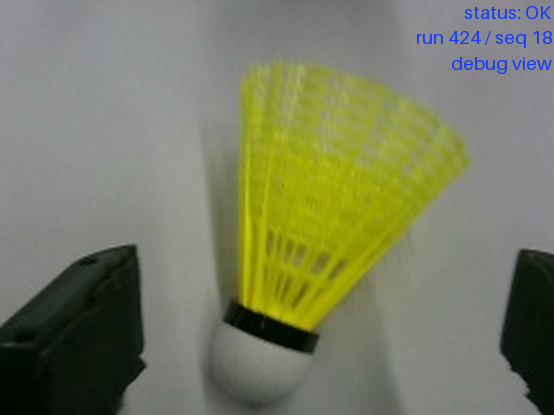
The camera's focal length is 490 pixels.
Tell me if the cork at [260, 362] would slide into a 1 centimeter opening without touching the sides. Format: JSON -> {"value": false}
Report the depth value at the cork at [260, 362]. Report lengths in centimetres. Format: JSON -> {"value_cm": 12}
